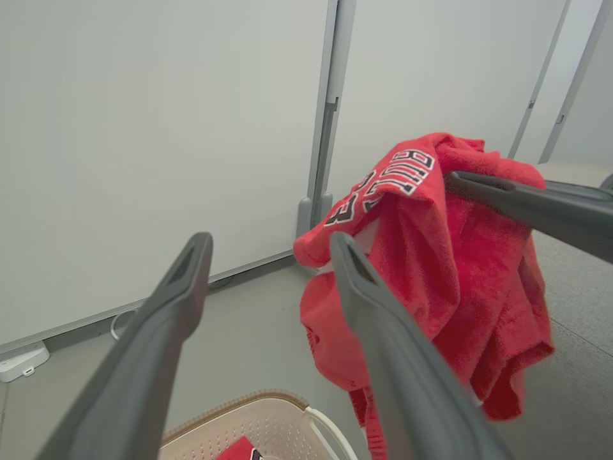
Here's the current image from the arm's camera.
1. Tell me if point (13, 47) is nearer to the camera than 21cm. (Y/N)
N.
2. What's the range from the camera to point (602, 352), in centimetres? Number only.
35.2
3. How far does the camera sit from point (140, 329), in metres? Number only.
0.068
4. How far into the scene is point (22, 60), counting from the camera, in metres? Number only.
0.392
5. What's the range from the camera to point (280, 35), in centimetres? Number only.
61.1
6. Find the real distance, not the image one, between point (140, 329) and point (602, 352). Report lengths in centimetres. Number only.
47.1
